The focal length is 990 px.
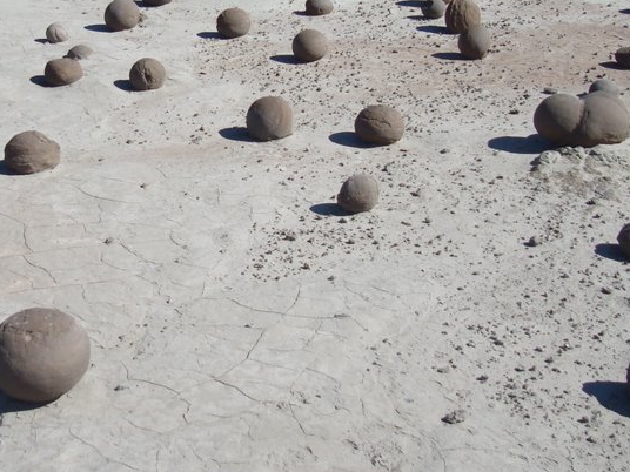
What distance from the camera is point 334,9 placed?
9.92 meters

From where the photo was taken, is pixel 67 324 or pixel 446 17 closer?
pixel 67 324

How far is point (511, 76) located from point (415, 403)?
4.28 metres

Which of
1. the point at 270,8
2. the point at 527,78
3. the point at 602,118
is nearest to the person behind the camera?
the point at 602,118

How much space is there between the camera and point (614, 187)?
6.81 m

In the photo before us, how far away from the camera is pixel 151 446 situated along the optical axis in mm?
4592

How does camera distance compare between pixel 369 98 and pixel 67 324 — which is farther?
pixel 369 98

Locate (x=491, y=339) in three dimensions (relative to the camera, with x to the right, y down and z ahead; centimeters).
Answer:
(93, 55, 543)

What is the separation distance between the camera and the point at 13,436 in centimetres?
462

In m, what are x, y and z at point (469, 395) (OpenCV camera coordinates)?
(0.75, 0.78, 5.04)

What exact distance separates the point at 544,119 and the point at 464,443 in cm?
311

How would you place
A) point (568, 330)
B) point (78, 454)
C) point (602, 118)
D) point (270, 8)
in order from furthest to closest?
point (270, 8) → point (602, 118) → point (568, 330) → point (78, 454)

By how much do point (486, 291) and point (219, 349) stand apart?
1.61 metres

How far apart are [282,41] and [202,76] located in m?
1.06

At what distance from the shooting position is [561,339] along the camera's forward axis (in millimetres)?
5474

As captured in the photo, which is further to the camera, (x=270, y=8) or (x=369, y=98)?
(x=270, y=8)

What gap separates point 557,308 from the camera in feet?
18.7

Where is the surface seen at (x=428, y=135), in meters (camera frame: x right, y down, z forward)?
(0.84, -0.75, 7.48)

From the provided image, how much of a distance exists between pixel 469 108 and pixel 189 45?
2848 mm

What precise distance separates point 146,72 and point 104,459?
4411mm

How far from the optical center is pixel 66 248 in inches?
237

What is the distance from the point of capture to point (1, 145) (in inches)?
287

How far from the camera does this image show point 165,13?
9.96m
